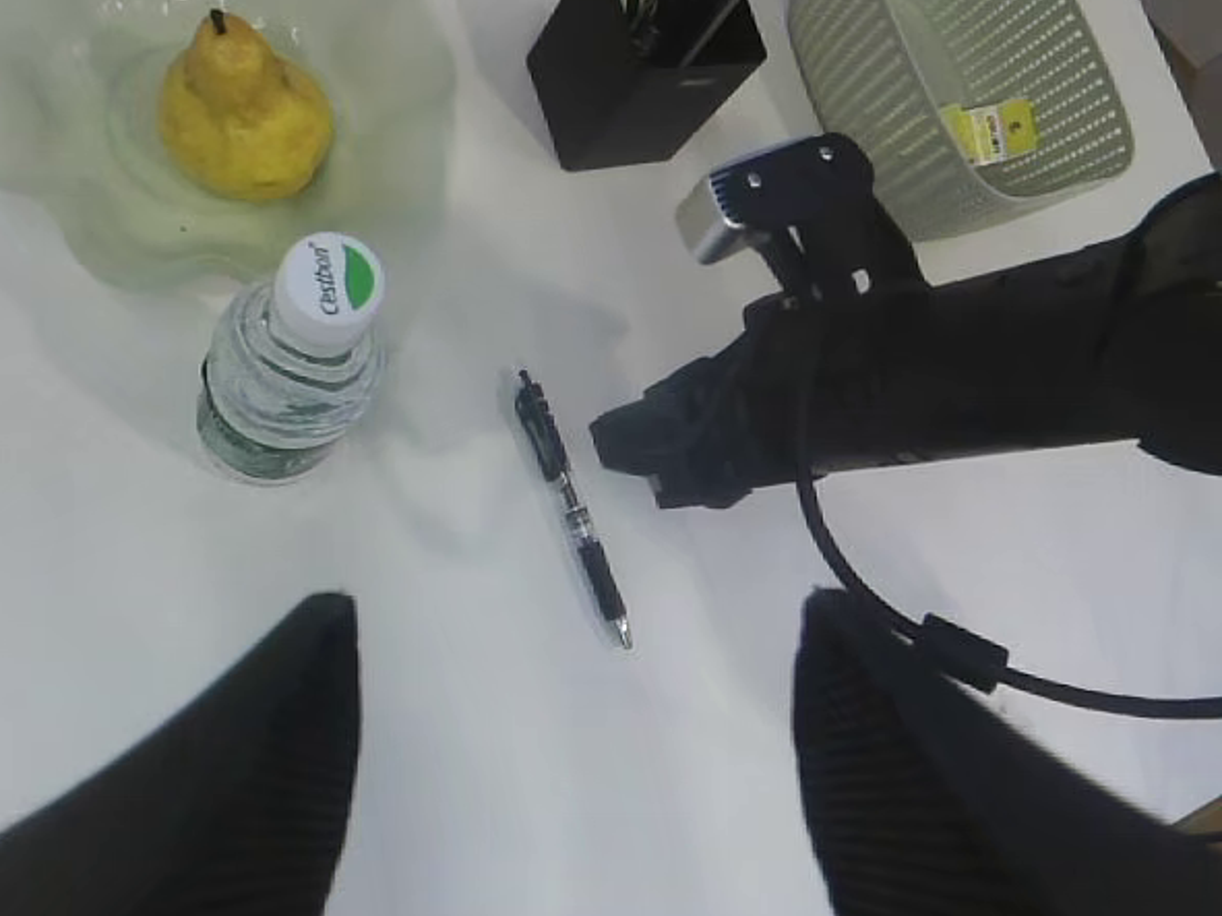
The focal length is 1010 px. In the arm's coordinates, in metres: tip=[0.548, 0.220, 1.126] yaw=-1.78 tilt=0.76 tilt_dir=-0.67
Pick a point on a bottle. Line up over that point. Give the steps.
Bottle: at (292, 369)
Where the gripper would land: (244, 698)
Offset right in the image ≈ -0.011 m, ignoring height (the point only appears right of the landing spot because of the viewpoint)
Offset up in the image ≈ 0.101 m
Image right, in the arm's axes = (cos(yaw), sin(yaw)) = (cos(-1.78), sin(-1.78)) = (-0.208, -0.978)
Image up, in the arm's axes = (-sin(yaw), cos(yaw)) = (0.978, -0.208)
Move = offset right · image right + offset up · image up = -0.011 · (-0.208, -0.978) + 0.101 · (0.978, -0.208) = (0.101, -0.010) m
Goal = tip + move = (0.548, 0.220) + (0.101, -0.010) = (0.649, 0.210) m
Distance to move = √(0.101² + (-0.010)²) = 0.101 m
Lined up before moving (within 0.02 m)? 0.101 ≥ 0.02, so no
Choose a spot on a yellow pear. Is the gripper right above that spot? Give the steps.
Yellow pear: at (245, 118)
Where the gripper would land: (244, 698)
Offset right in the image ≈ -0.030 m
Offset up in the image ≈ 0.237 m
Image right, in the arm's axes = (cos(yaw), sin(yaw)) = (cos(-1.78), sin(-1.78)) = (-0.208, -0.978)
Image up, in the arm's axes = (-sin(yaw), cos(yaw)) = (0.978, -0.208)
Move = offset right · image right + offset up · image up = -0.030 · (-0.208, -0.978) + 0.237 · (0.978, -0.208) = (0.238, -0.020) m
Goal = tip + move = (0.548, 0.220) + (0.238, -0.020) = (0.786, 0.200) m
Distance to move = √(0.238² + (-0.020)²) = 0.239 m
Lined up (within 0.02 m)? 0.239 ≥ 0.02, so no
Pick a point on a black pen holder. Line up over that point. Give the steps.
Black pen holder: at (617, 108)
Where the gripper would land: (244, 698)
Offset right in the image ≈ 0.145 m
Offset up in the image ≈ 0.285 m
Image right, in the arm's axes = (cos(yaw), sin(yaw)) = (cos(-1.78), sin(-1.78)) = (-0.208, -0.978)
Image up, in the arm's axes = (-sin(yaw), cos(yaw)) = (0.978, -0.208)
Move = offset right · image right + offset up · image up = 0.145 · (-0.208, -0.978) + 0.285 · (0.978, -0.208) = (0.249, -0.201) m
Goal = tip + move = (0.548, 0.220) + (0.249, -0.201) = (0.797, 0.019) m
Distance to move = √(0.249² + (-0.201)²) = 0.320 m
Lined up before moving (within 0.02 m)? 0.320 ≥ 0.02, so no
